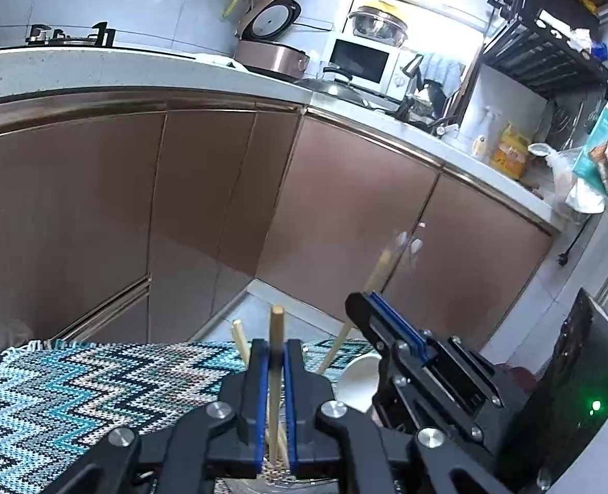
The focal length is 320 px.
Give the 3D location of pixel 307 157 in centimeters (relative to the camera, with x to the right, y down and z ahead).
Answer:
(1.2, -28.1, 96.2)

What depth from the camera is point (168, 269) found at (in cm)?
58.9

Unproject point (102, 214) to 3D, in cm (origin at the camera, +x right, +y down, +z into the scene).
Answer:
(-26.7, -4.8, 35.9)

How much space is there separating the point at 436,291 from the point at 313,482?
0.90 m

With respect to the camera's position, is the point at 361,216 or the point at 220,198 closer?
the point at 220,198

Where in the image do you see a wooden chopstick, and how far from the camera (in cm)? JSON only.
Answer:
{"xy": [277, 330], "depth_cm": 11.9}

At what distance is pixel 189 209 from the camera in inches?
22.56

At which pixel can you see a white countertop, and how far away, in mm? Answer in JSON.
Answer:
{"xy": [76, 68], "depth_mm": 215}

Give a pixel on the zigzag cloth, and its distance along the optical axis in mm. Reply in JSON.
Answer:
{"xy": [86, 397], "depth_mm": 256}

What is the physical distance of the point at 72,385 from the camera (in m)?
0.26

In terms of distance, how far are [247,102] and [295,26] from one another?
1.05m

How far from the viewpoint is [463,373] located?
0.16 m

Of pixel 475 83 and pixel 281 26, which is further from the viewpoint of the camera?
pixel 281 26

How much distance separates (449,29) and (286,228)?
4.184 ft

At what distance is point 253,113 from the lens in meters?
0.64

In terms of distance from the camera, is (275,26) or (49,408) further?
(275,26)

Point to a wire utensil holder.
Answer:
(276, 482)

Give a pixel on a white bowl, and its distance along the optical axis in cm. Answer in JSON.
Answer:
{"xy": [361, 382], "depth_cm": 22.8}

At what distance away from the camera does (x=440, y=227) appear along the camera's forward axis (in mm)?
906

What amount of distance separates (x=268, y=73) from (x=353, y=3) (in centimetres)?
64.9

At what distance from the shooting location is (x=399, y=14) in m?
1.13

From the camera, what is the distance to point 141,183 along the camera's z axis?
0.41 metres
